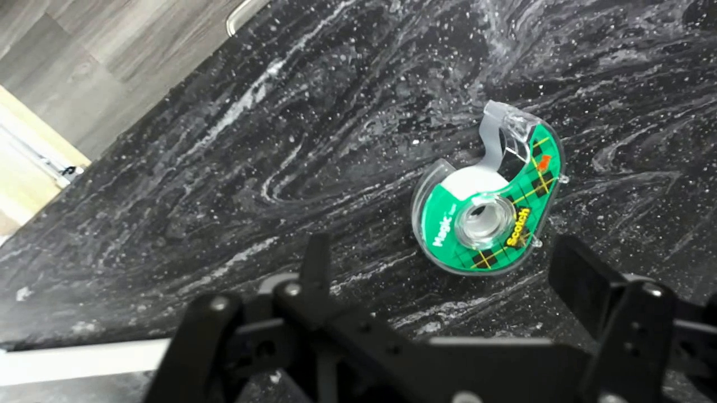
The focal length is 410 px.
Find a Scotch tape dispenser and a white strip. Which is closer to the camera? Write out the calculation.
Scotch tape dispenser: at (479, 211), depth ≈ 22.3 cm
White strip: at (68, 362), depth ≈ 25.4 cm
Depths: 22.3 < 25.4
Closer to the camera: Scotch tape dispenser
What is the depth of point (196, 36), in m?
0.987
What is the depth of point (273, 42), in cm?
19.9
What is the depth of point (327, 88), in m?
0.210
